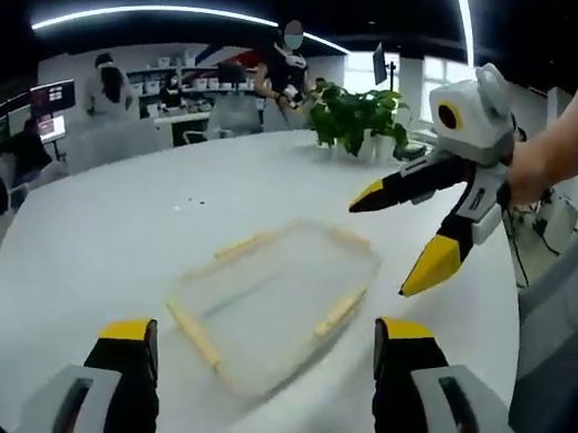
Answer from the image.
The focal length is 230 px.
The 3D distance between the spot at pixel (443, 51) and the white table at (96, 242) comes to 662.8 centimetres.
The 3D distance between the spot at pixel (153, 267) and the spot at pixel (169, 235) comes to 7.8 centimetres.
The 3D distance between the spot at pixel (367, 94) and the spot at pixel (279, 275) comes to 67.1 centimetres.
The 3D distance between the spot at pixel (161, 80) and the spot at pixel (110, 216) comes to 539.4 centimetres.
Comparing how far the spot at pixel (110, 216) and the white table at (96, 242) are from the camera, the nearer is the white table at (96, 242).
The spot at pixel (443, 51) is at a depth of 360.4 centimetres.
